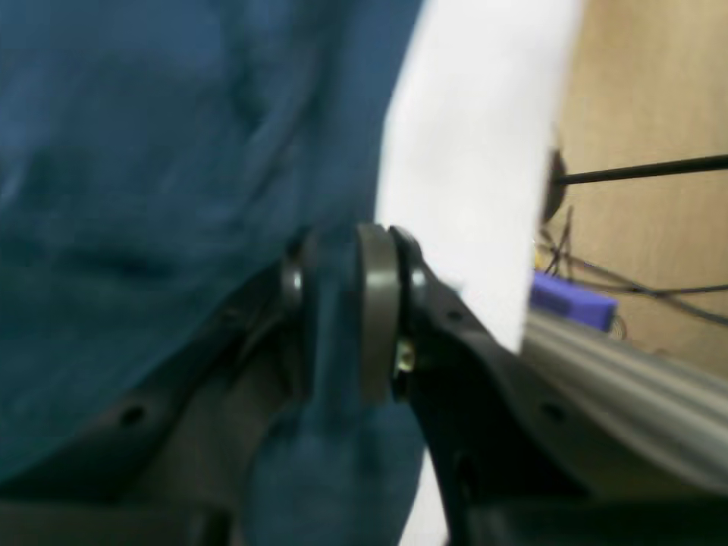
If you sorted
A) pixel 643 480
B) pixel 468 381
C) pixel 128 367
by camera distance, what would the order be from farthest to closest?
pixel 128 367, pixel 468 381, pixel 643 480

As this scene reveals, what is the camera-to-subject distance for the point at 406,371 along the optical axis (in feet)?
0.321

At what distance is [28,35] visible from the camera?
0.417 feet

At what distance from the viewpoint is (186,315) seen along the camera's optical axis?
0.455 ft

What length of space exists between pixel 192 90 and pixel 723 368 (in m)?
1.571

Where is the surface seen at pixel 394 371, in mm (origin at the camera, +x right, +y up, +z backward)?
(7, -24, -99)

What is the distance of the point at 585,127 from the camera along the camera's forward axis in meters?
0.999

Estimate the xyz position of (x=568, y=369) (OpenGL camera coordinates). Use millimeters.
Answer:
(119, -57, -244)

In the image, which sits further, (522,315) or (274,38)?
(522,315)

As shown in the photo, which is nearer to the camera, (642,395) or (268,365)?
(268,365)

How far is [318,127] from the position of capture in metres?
0.154

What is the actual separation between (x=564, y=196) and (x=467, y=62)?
3.104 feet

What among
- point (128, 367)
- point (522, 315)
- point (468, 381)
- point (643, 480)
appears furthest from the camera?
point (522, 315)

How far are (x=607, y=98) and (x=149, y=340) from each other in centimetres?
115.3

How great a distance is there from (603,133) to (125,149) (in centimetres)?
112.6

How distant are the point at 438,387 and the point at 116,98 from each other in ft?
0.454

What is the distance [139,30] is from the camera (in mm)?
134

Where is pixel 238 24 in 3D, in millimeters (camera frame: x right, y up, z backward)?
(-43, 86, -141)

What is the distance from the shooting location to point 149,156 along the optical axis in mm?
142

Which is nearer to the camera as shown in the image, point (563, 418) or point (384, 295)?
point (563, 418)

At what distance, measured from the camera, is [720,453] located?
7.14 inches

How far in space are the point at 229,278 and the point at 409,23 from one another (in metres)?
0.114

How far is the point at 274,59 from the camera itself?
0.144 metres
